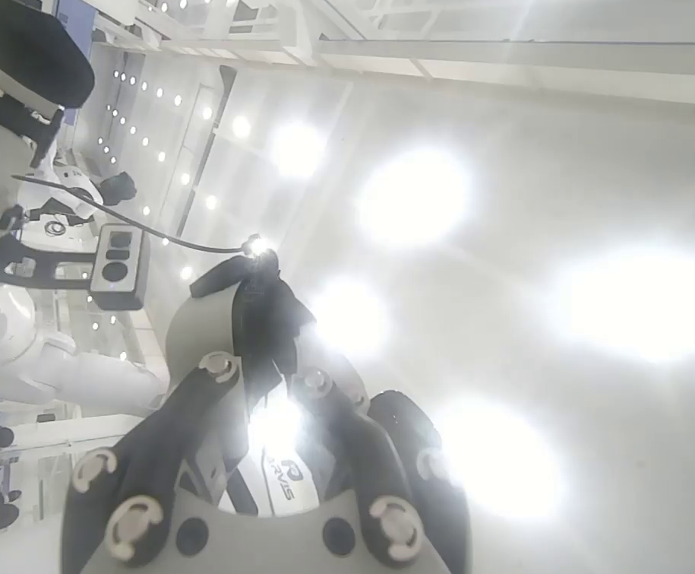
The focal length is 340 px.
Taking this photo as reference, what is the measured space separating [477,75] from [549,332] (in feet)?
8.050

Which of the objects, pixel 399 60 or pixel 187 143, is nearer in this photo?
pixel 399 60

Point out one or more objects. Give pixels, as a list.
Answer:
- zip tie [212,250]

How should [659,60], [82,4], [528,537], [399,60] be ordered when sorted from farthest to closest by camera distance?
[82,4]
[399,60]
[528,537]
[659,60]

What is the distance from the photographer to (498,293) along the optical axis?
131.48 inches

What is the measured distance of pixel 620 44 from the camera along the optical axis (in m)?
2.850

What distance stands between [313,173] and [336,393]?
15.876 feet

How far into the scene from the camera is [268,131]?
507.2 cm

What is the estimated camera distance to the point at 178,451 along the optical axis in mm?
67

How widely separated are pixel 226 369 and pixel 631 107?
3725 millimetres

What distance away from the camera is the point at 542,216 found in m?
3.227

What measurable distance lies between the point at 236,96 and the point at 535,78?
4311 mm

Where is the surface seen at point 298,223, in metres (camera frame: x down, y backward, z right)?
(-0.870, -4.687, -0.731)

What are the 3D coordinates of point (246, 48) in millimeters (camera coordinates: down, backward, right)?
(-3568, -4946, -1564)

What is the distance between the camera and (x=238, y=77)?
18.194 ft

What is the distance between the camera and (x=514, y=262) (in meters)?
3.300

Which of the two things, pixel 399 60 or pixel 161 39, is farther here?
pixel 161 39

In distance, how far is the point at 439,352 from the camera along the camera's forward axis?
11.690 feet
